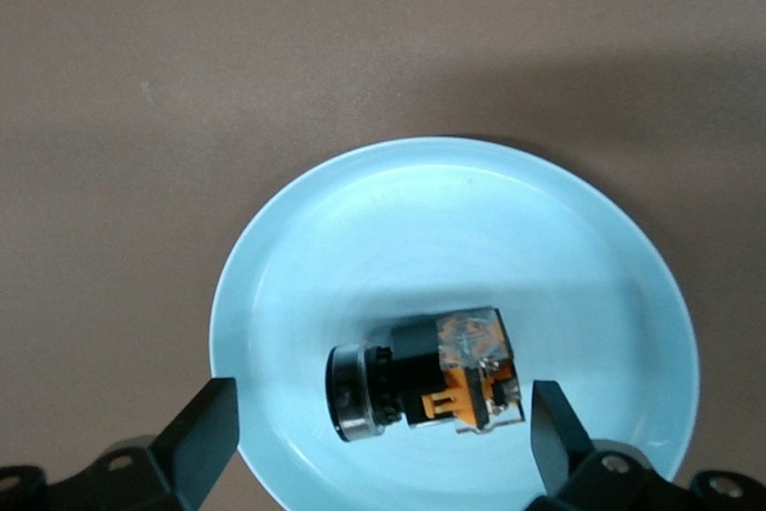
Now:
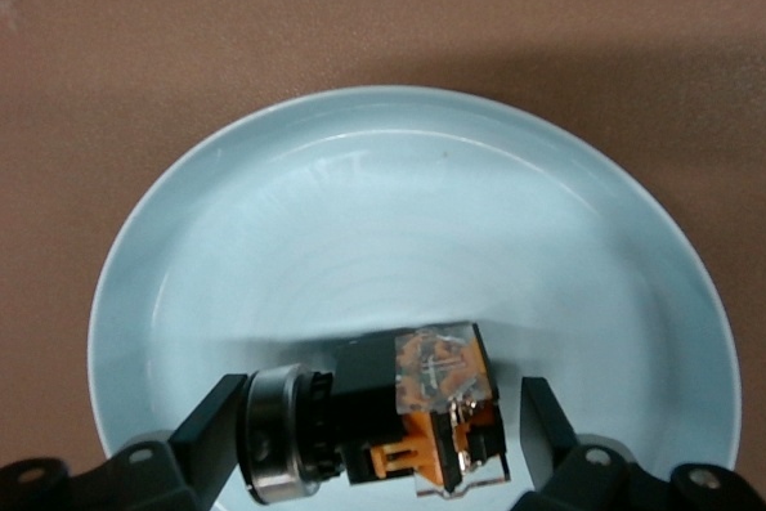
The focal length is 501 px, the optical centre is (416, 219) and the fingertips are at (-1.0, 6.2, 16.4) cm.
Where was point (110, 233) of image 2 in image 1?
[219, 249]
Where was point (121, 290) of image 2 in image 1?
[231, 291]
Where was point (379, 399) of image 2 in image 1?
[426, 361]
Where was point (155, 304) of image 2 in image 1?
[254, 298]
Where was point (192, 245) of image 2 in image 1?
[281, 256]
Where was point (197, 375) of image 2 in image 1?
[286, 350]
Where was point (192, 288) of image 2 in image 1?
[281, 286]
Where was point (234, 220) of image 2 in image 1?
[312, 236]
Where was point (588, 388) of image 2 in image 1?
[584, 353]
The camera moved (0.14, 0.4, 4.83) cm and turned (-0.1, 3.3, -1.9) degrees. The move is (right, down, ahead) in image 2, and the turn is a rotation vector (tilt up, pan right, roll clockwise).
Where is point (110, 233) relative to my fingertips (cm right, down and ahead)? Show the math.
In image 1: (219, 249)
Lens distortion: small
Without the rotation = (219, 249) rotated by (0.1, -3.3, 1.9) degrees = (184, 242)
Parallax in x = 184 - 110 = 74 px
Pixels from centre = 184 - 416 = -232 px
Depth = (focal length * move right - pixels from centre * move ahead) / parallax = (501 * 0.14 - (-232) * 4.83) / 74 = (70.14 - (-1120.56)) / 74 = 1190.7 / 74 = 16.1 cm
Right of the camera: about -10.0 cm
Down from the camera: about 0.5 cm
Offset = (right, down, depth) - fingertips = (-10.0, 0.5, 16.1) - (-1.0, 6.2, 16.4) = (-9.0, -5.7, -0.3) cm
If I closed now, would that point be between the fingertips? no
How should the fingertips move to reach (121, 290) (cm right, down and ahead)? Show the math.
In image 1: (231, 291)
Lens distortion: small
Without the rotation = (231, 291) rotated by (0.1, -3.3, 1.9) degrees = (195, 285)
Parallax in x = 195 - 121 = 74 px
Pixels from centre = 195 - 416 = -221 px
Depth = (focal length * move right - pixels from centre * move ahead) / parallax = (501 * 0.14 - (-221) * 4.83) / 74 = (70.14 - (-1067.43)) / 74 = 1137.57 / 74 = 15.4 cm
Right of the camera = (x - centre x) * depth / focal length = (121 - 416) * 15.4 / 501 = -9.1 cm
Down from the camera = (y - centre y) * depth / focal length = (290 - 219) * 15.4 / 501 = 2.2 cm
Offset = (right, down, depth) - fingertips = (-9.1, 2.2, 15.4) - (-1.0, 6.2, 16.4) = (-8.1, -4.0, -1.0) cm
If I closed now, would that point be between the fingertips? no
